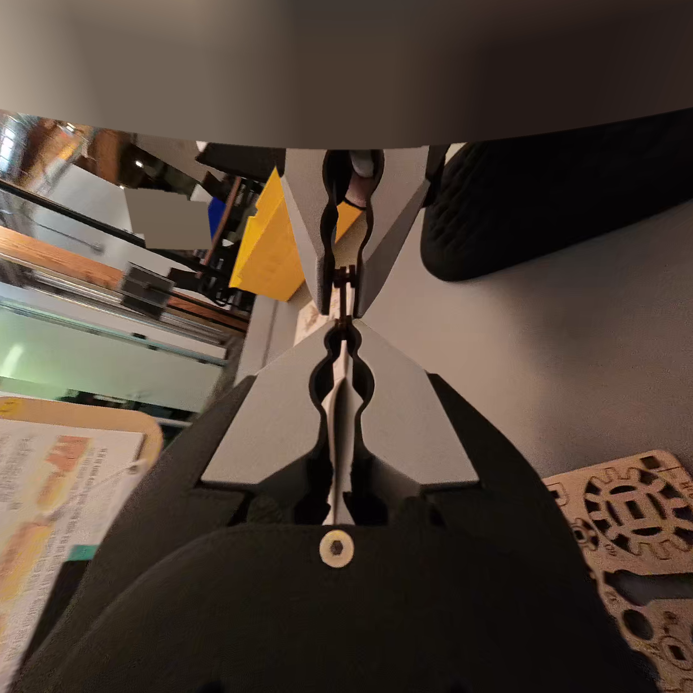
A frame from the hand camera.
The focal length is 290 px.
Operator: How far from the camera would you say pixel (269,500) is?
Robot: 2.4in
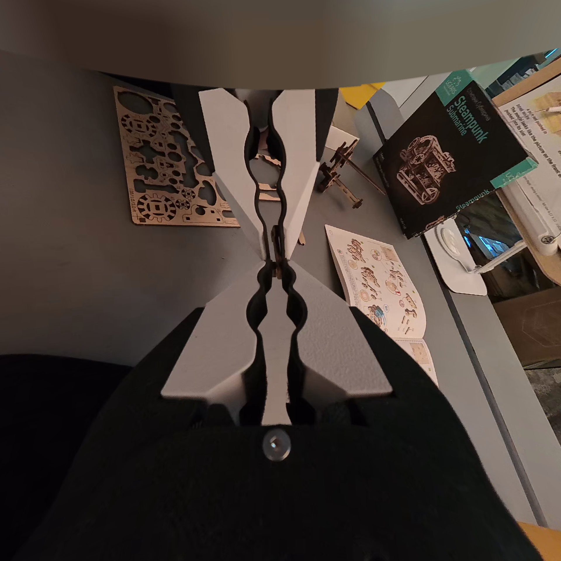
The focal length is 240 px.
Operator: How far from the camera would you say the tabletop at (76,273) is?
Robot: 6.4in
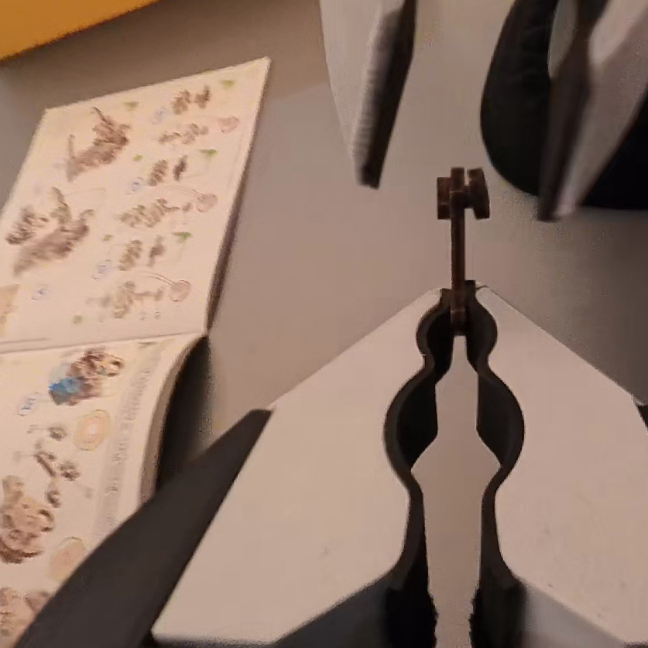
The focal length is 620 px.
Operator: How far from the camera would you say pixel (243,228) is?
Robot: 11.3in
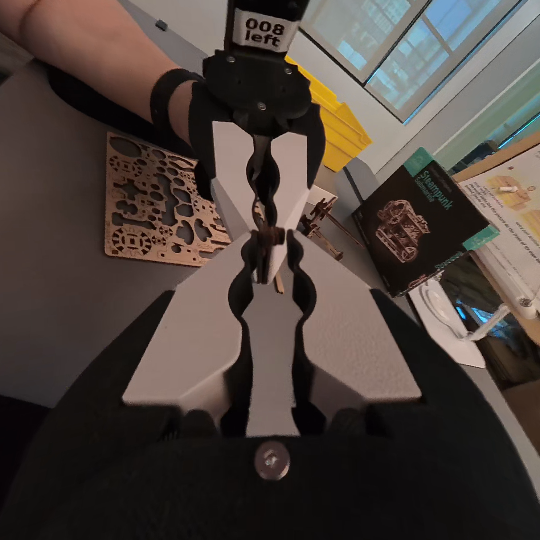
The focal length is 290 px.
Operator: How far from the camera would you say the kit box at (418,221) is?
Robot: 17.8in
